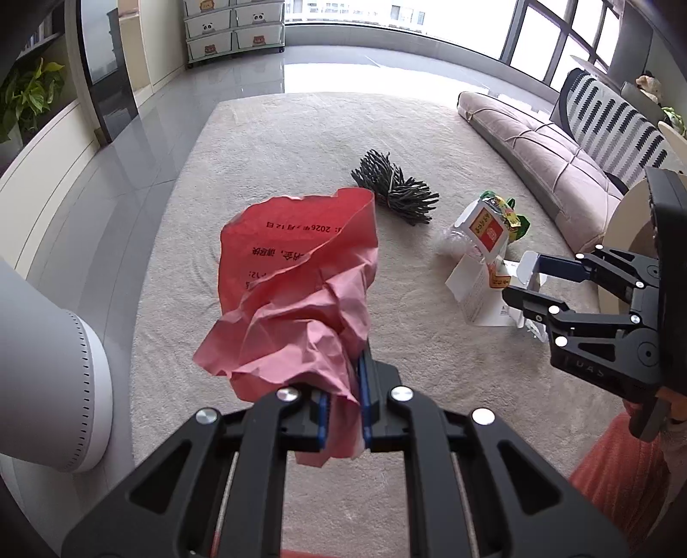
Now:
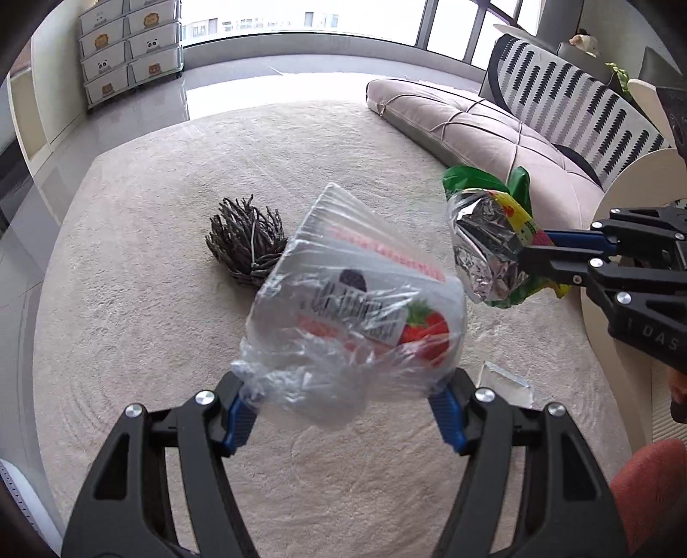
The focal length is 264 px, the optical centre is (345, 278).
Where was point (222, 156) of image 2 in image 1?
[350, 125]
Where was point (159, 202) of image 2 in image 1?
[303, 144]
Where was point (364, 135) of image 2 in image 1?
[455, 134]
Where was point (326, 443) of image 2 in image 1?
[422, 302]
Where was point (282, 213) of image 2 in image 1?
[400, 172]
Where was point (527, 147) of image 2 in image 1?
[578, 166]
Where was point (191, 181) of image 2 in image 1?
[328, 136]
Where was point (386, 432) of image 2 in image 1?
[458, 306]
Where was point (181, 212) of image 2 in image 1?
[324, 154]
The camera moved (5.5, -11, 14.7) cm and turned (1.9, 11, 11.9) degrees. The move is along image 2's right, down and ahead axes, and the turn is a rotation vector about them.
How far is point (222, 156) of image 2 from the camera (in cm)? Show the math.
In image 1: (350, 125)
Lens distortion: too large to triangulate
Depth ≈ 40.4 cm
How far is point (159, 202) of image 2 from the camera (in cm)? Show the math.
In image 1: (303, 144)
Lens distortion: too large to triangulate
Depth ≈ 32.2 cm
